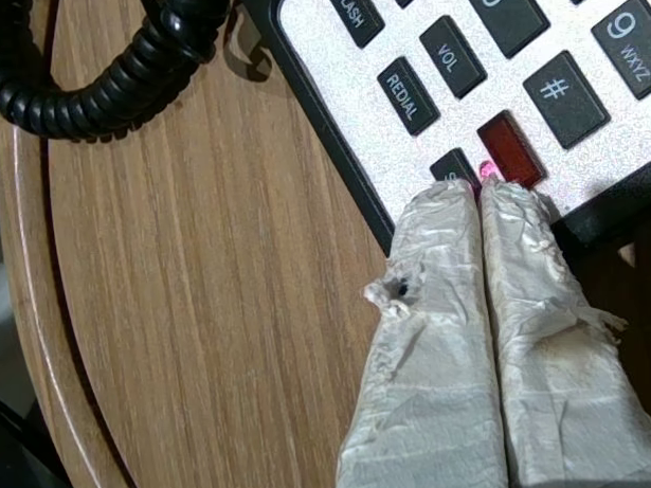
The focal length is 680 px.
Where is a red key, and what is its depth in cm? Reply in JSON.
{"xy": [511, 150], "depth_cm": 12.7}
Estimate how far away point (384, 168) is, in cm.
14.4
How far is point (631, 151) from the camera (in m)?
0.116
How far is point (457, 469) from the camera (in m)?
0.072
